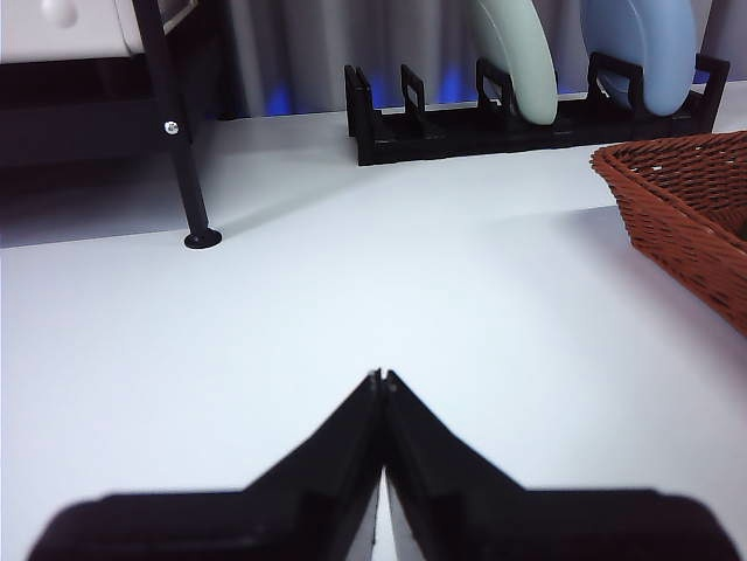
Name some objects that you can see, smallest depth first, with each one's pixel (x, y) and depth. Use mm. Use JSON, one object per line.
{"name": "black metal rack", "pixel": [154, 101], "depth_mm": 358}
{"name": "brown wicker basket", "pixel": [637, 154], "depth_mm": 395}
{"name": "light blue plate", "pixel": [658, 36], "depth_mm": 523}
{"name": "black metal rack", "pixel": [496, 124], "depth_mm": 604}
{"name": "gray curtain", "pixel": [293, 54], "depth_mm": 728}

